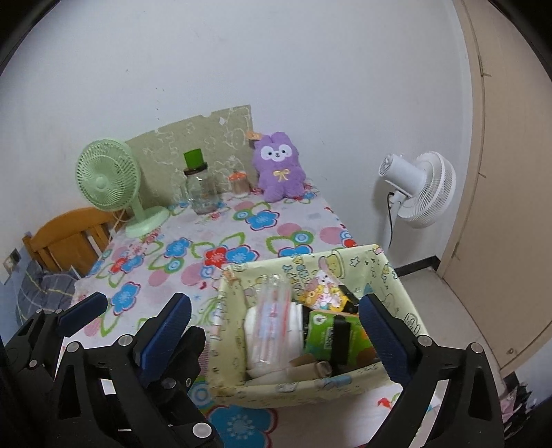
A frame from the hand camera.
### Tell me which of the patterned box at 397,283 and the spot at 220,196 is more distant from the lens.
the spot at 220,196

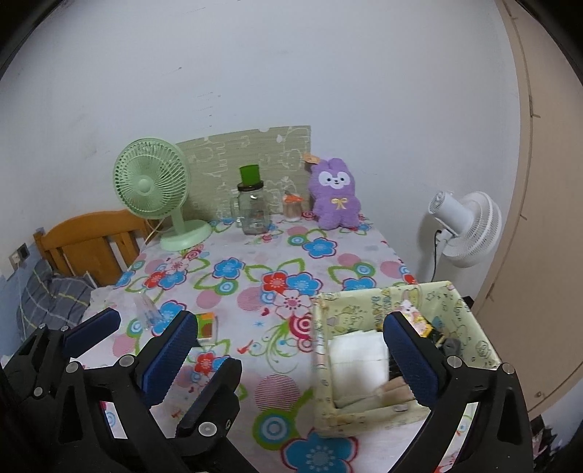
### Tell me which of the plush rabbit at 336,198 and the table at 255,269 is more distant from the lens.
the plush rabbit

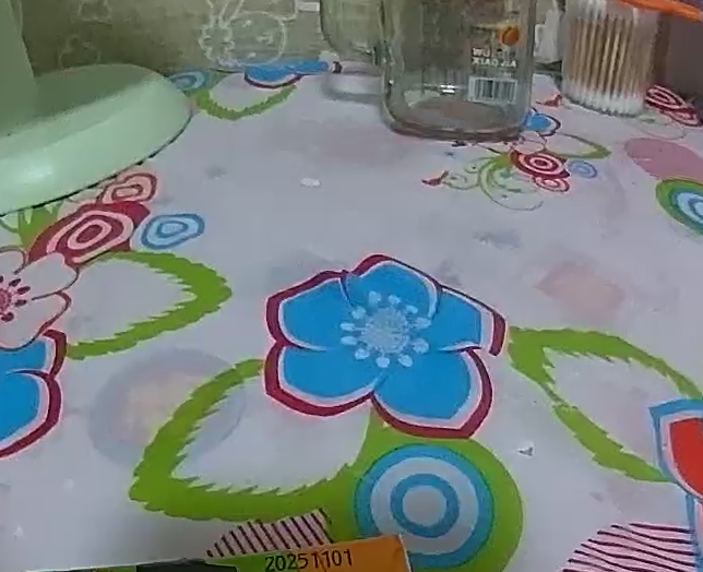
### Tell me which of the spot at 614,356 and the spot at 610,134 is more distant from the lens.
the spot at 610,134

